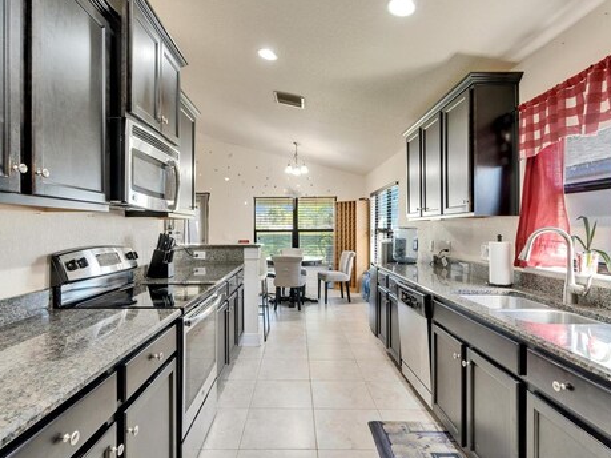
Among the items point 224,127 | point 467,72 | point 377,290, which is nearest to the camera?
point 467,72

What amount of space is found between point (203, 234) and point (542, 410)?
21.2 feet

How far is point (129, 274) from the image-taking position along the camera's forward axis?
7.33 ft

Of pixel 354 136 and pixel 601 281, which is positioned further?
pixel 354 136

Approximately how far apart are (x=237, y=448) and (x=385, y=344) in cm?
195

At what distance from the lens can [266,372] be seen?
3.15 m

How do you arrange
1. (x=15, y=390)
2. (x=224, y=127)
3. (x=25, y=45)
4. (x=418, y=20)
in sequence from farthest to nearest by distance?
(x=224, y=127)
(x=418, y=20)
(x=25, y=45)
(x=15, y=390)

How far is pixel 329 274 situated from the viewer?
6.02m

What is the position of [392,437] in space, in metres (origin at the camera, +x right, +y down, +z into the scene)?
(0.54, 1.30, 2.15)

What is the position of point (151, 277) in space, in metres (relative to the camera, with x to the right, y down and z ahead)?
(-1.19, 0.37, 2.63)

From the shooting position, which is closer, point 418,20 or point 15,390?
point 15,390

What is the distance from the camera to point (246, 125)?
17.7 ft

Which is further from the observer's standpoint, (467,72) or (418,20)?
(467,72)

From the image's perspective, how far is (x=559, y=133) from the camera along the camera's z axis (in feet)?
6.42

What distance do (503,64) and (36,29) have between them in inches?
106

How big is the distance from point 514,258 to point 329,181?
506 centimetres

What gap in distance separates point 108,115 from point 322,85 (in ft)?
7.10

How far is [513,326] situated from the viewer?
4.60 ft

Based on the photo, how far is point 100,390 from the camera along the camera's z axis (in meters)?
0.98

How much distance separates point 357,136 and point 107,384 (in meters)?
4.13

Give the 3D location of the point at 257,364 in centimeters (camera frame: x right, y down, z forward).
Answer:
(-47, 132, 334)

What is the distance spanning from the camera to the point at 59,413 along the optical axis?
2.65 ft

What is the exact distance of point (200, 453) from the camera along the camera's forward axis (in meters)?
1.97
